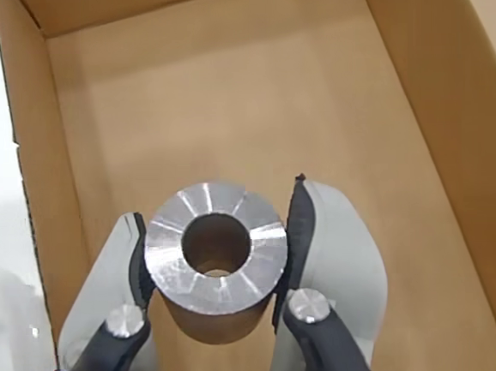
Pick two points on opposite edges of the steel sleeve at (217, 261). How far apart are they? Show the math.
True size ≈ 3.7 cm
Edges: (148, 227), (273, 290)
Size in the image = √((273 - 148)² + (290 - 227)²) = 140 px
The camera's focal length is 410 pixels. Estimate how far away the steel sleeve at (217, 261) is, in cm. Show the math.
Distance = focal length × true size / size in the image = 410 × 3.7 / 140 = 10.8 cm
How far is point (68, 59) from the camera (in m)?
0.24
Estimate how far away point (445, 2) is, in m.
0.20
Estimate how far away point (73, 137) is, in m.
0.23
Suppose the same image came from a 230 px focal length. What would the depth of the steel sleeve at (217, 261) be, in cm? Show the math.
Distance = focal length × true size / size in the image = 230 × 3.7 / 140 = 6.1 cm
